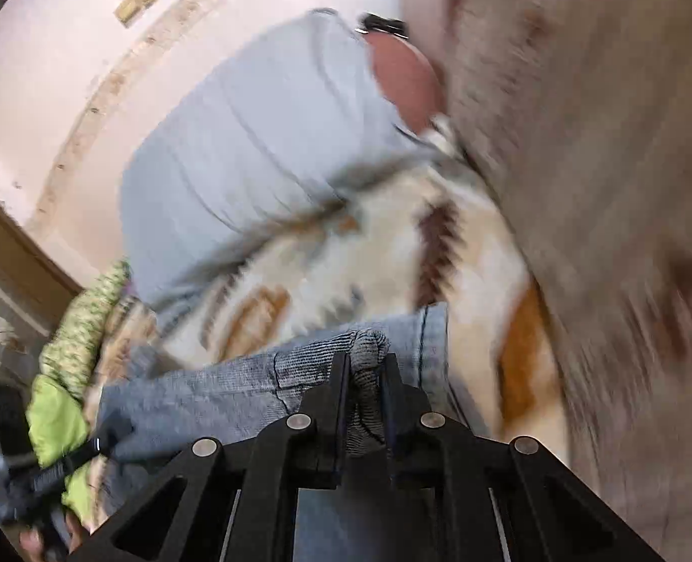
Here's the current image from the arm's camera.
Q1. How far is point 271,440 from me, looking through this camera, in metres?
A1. about 0.068 metres

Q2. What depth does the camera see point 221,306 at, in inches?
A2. about 19.3 inches

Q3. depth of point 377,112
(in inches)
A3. about 15.9 inches

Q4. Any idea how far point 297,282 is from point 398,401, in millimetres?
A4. about 345 millimetres

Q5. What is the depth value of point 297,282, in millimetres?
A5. about 419 millimetres

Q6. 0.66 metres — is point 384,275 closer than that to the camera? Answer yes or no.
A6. yes

